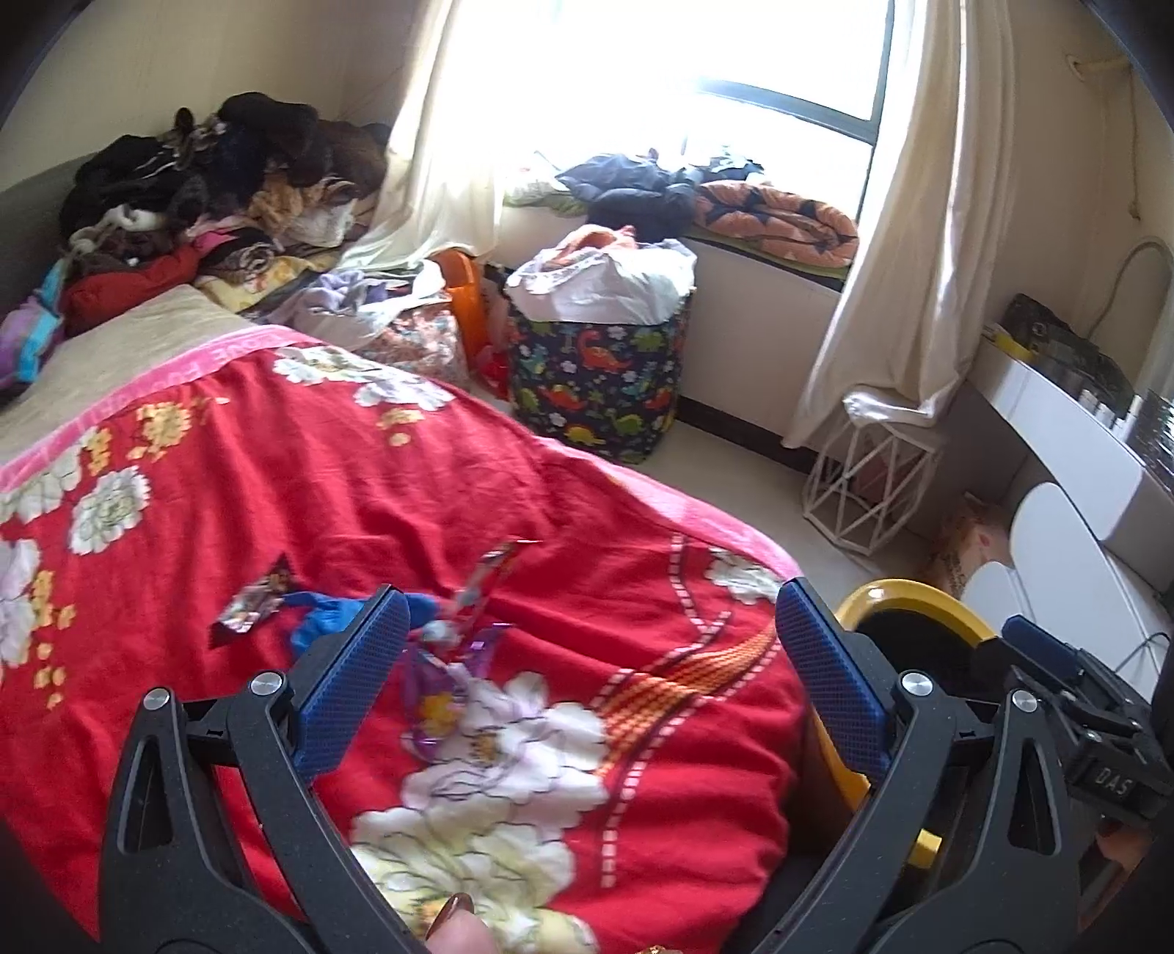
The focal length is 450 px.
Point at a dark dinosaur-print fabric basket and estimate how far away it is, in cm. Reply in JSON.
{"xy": [601, 389], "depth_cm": 119.6}
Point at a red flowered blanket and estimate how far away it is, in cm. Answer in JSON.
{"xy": [613, 776], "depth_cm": 19.1}
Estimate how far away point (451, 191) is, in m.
1.402
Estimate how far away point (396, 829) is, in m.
0.144
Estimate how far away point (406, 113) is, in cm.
126.9
